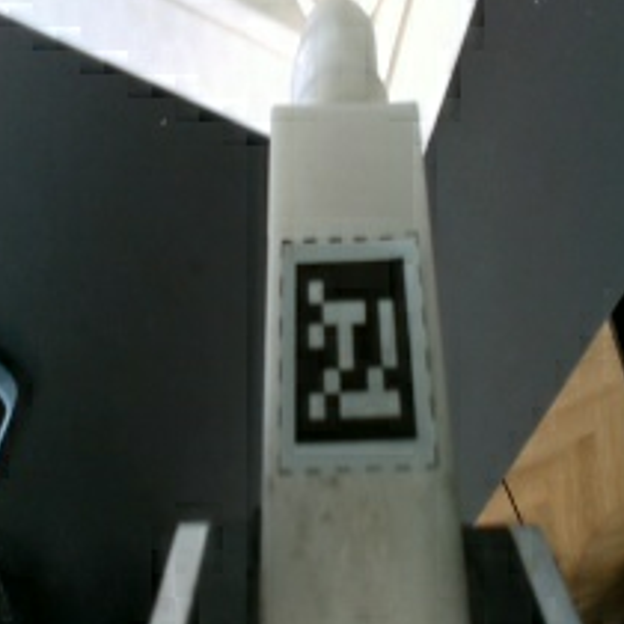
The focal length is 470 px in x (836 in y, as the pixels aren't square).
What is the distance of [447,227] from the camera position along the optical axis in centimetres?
24.5

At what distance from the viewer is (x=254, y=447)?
329 mm

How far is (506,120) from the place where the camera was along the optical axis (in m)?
0.218

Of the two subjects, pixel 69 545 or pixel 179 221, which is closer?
pixel 179 221

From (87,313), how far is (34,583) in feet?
0.732

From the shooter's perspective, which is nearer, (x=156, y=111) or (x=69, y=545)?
(x=156, y=111)

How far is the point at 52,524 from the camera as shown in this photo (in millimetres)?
372

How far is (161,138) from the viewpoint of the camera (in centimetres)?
22.4

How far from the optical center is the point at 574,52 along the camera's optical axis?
8.01 inches

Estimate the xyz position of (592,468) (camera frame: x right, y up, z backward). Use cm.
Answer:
(104.1, -32.5, -172.5)

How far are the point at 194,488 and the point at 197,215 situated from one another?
0.151 metres

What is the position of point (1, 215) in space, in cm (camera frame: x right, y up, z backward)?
(-15.8, 2.8, -24.4)

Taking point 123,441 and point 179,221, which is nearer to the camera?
point 179,221

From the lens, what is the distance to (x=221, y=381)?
0.299 m

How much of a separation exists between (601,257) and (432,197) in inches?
3.94

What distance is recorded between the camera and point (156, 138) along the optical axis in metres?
0.224

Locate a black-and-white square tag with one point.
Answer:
(349, 352)

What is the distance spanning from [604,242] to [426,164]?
0.105 m
